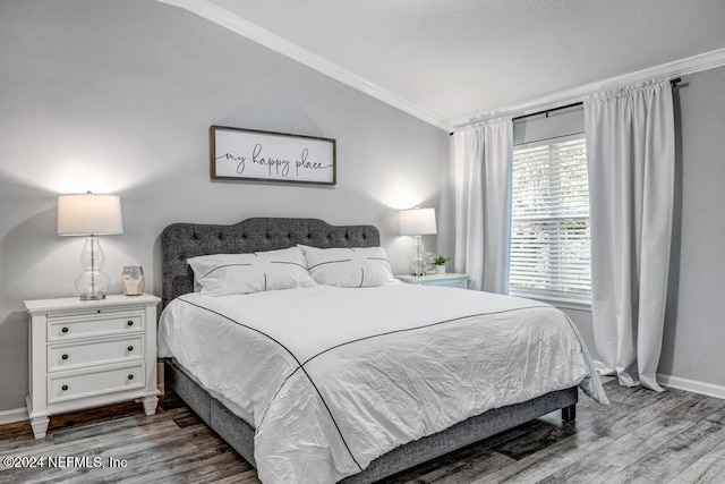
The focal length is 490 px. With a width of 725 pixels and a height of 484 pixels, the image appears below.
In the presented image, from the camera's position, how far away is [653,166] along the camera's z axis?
11.8ft

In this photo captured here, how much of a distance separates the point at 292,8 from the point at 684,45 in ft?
9.00

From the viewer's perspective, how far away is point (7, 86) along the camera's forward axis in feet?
9.87

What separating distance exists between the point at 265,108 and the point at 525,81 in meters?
2.20

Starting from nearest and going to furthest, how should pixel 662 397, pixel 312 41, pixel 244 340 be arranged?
1. pixel 244 340
2. pixel 662 397
3. pixel 312 41

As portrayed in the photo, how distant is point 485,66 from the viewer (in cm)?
402

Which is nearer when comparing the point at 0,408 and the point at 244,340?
the point at 244,340

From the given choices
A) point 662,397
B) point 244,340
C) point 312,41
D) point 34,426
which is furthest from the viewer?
point 312,41

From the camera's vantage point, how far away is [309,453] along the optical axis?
176 centimetres

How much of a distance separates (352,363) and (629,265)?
2719 millimetres

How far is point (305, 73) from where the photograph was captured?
168 inches

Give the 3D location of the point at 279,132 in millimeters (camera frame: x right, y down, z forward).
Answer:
(-701, -925, 4113)

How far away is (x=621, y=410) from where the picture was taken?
3.15m

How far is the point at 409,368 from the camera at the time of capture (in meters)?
2.07

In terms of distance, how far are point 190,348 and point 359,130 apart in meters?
2.64

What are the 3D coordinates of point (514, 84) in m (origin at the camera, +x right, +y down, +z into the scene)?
(1.32, -1.37, 4.24)

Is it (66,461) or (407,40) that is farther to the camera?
(407,40)

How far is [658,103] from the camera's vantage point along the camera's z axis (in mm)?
3562

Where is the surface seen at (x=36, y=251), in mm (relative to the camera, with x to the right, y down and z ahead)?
(-2078, 58, 3117)

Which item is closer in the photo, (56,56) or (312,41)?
(56,56)

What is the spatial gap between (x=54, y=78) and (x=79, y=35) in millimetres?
342

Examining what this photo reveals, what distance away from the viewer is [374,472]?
1.99m

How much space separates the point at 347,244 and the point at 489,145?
174 cm
